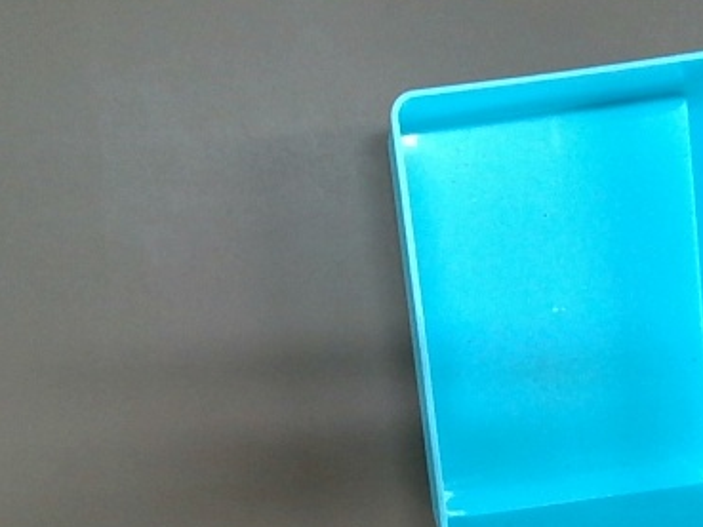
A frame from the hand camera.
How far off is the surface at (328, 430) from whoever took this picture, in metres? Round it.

0.55 metres

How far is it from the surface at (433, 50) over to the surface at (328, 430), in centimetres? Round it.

29 centimetres

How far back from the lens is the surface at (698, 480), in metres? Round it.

0.57 metres

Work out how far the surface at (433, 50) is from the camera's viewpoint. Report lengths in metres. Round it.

0.55 metres

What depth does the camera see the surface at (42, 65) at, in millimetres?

531 millimetres

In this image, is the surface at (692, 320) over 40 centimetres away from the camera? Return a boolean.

True

